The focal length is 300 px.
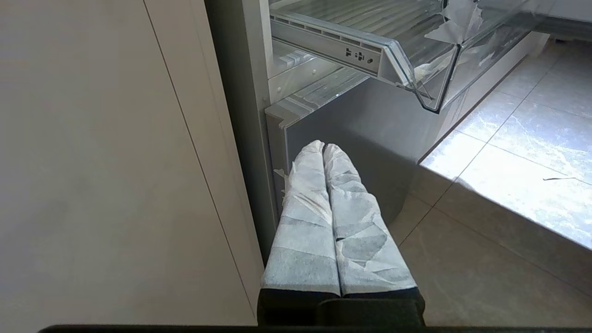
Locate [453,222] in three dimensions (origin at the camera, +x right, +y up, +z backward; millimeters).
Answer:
(722, -240, -1370)

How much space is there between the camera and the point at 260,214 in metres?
0.67

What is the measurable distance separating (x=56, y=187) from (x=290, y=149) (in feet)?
0.98

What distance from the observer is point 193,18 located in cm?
34.6

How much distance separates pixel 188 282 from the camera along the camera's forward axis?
574 millimetres

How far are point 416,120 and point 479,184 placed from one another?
0.77 metres

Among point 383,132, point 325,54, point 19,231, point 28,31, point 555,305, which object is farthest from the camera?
point 555,305

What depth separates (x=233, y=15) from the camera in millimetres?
384

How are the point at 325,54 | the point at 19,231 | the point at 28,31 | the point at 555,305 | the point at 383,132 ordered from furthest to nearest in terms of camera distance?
the point at 555,305, the point at 383,132, the point at 325,54, the point at 19,231, the point at 28,31

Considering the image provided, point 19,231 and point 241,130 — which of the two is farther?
point 241,130

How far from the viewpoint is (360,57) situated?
15.03 inches

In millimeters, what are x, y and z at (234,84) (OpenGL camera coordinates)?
(-95, 130, -462)

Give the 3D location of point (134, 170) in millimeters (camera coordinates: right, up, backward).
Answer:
(-208, -1, -388)

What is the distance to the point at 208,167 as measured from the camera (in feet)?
1.57

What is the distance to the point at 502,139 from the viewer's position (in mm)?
1617

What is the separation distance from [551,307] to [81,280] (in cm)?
146.6

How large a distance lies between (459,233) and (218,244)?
1.16 metres

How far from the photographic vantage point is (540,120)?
1.71 metres

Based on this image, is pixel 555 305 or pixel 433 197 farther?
pixel 433 197

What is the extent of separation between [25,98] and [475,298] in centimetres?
141.0

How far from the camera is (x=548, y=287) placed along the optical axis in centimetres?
115.1

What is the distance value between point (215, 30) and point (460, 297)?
4.156ft
